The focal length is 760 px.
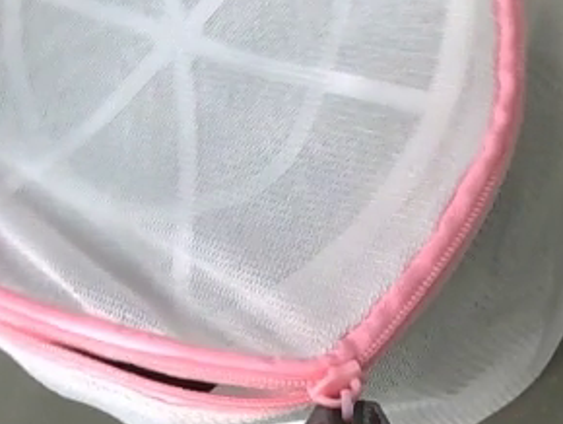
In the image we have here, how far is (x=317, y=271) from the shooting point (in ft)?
0.480

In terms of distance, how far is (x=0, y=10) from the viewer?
195mm

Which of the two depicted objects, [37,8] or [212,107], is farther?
[37,8]

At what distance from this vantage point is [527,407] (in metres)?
0.250

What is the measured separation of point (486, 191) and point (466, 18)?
34 millimetres

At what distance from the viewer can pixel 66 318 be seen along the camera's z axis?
153 mm

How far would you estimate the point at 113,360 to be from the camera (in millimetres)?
153

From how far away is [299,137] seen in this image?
0.513 feet

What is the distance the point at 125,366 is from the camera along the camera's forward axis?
15.3 cm

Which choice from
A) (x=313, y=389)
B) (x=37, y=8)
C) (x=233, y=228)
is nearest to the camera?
(x=313, y=389)

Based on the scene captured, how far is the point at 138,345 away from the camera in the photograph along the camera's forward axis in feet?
0.475

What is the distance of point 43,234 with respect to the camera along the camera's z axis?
6.72 inches

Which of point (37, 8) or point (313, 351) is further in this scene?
point (37, 8)

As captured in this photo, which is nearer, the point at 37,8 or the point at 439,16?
the point at 439,16

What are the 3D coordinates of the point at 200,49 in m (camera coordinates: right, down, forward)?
(-0.017, -0.034, 0.171)

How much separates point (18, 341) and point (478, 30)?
0.111 meters

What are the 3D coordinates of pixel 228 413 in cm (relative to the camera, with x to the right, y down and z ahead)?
(-1.0, 3.8, 14.1)

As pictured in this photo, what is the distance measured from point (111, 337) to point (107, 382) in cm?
1.2

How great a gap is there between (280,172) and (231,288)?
0.025 metres

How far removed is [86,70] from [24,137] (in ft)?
0.069

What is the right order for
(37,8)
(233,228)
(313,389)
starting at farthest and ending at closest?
(37,8) → (233,228) → (313,389)

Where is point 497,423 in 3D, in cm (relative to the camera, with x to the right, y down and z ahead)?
(7.6, 7.4, 25.5)

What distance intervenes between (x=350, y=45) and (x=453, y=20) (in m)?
0.021
